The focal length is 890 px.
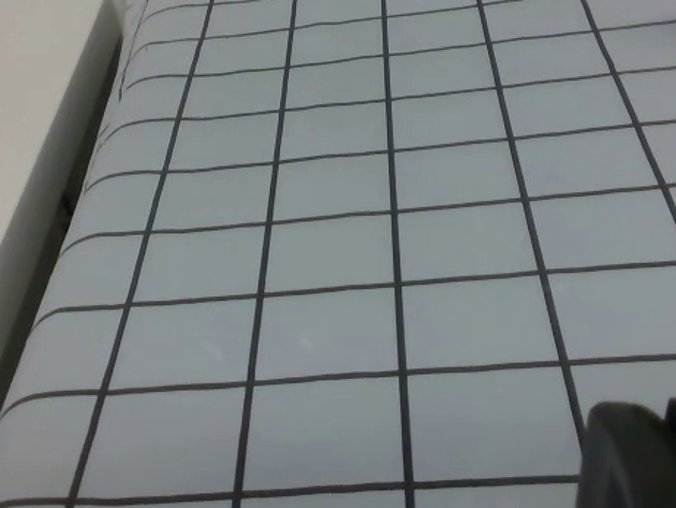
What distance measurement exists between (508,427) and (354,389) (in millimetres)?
45

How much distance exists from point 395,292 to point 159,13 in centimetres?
26.1

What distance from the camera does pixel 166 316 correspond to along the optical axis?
0.297m

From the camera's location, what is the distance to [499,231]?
12.19 inches

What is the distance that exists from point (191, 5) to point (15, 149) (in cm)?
12.1

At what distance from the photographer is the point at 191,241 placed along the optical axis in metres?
0.325

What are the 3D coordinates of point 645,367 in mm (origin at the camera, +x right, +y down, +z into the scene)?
(87, 32, 257)

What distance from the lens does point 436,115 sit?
1.212 feet

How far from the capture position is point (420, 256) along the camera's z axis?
0.305 metres

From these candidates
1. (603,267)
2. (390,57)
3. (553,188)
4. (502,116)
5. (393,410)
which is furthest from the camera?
(390,57)

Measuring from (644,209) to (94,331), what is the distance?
190 mm

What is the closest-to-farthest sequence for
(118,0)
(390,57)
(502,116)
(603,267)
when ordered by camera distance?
1. (603,267)
2. (502,116)
3. (390,57)
4. (118,0)

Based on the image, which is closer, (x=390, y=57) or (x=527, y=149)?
(x=527, y=149)

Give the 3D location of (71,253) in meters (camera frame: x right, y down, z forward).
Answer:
(-0.099, 0.000, 0.330)

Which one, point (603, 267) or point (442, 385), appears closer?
point (442, 385)

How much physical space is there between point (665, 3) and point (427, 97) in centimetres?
12.5

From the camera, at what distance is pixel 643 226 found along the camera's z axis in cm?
30.1

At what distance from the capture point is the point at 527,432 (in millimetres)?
245

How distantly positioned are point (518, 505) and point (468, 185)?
5.32 inches

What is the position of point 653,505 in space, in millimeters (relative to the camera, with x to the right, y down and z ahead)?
(30, 24, 88)

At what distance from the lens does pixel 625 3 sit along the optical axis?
1.374 ft

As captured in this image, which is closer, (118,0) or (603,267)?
(603,267)

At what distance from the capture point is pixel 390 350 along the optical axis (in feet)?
0.897
